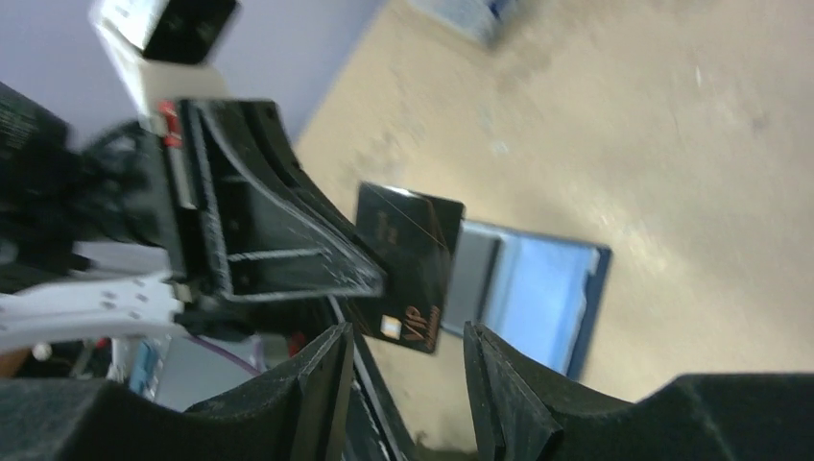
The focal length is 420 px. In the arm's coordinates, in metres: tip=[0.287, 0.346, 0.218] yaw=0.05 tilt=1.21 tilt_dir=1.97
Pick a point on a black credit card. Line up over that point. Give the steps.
Black credit card: at (408, 221)
Spot straight below the gripper: (607, 359)
Gap right in the image ≈ -0.025 m
Gap up in the image ≈ 0.059 m
Image right, in the arm's axes = (cos(yaw), sin(yaw)) = (cos(0.05), sin(0.05)) = (0.999, 0.050)
Image up, in the arm's axes = (-sin(yaw), cos(yaw)) = (-0.050, 0.999)
Move = gap right × image right + gap up × image up = -0.025 × (0.999, 0.050) + 0.059 × (-0.050, 0.999) = (-0.028, 0.058) m
Goal = tip + move = (0.287, 0.346) + (-0.028, 0.058) = (0.259, 0.404) m
Distance to move = √((-0.028)² + 0.058²) = 0.064 m
Lined up before the move (within 0.02 m)? 0.064 ≥ 0.02, so no
